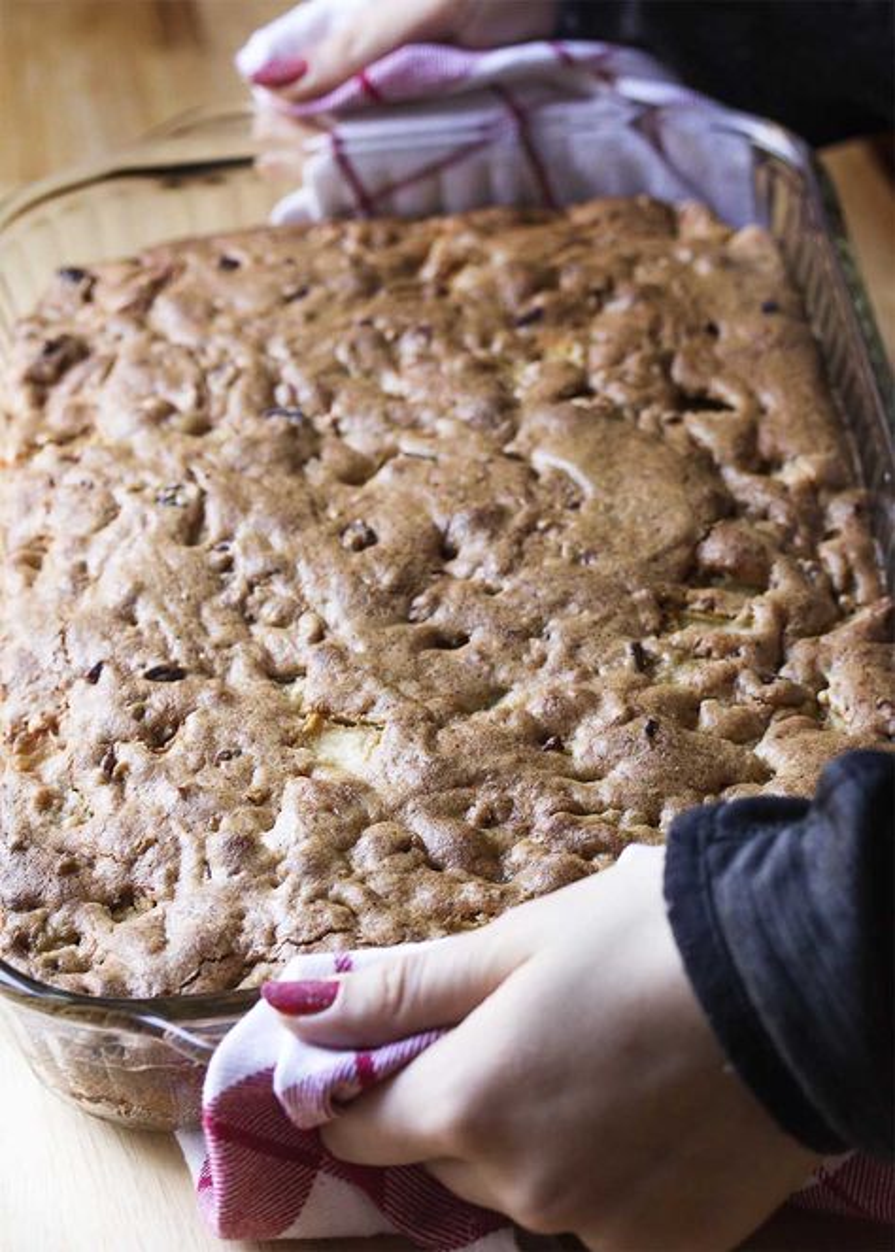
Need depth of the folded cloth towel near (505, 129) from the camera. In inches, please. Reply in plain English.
Depth: 30.3 inches.
